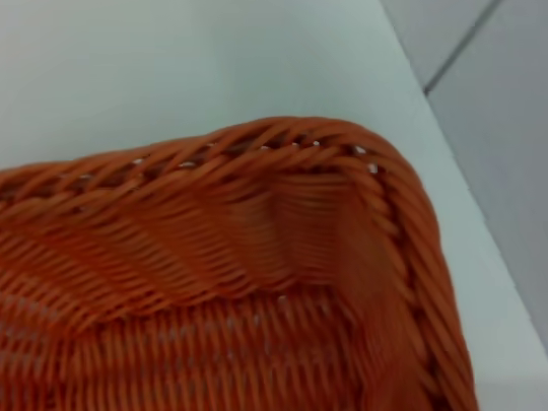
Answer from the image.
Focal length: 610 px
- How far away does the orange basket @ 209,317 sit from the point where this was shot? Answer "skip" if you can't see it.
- 0.299 meters
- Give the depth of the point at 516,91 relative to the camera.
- 0.286 meters
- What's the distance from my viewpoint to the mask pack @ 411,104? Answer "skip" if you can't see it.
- skip
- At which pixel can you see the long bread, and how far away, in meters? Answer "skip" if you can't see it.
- skip
